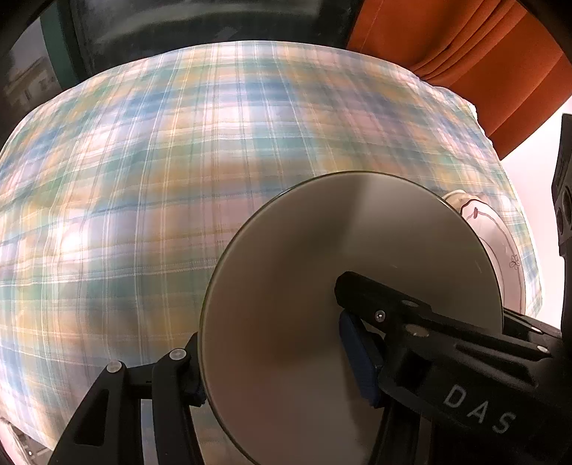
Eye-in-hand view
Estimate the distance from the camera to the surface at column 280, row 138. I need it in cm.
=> 22.0 cm
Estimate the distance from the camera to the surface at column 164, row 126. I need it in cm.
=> 20.5 cm
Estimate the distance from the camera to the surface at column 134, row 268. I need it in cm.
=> 14.6 cm
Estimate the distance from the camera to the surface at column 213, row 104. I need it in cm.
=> 22.9 cm
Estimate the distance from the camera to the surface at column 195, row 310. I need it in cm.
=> 14.5 cm
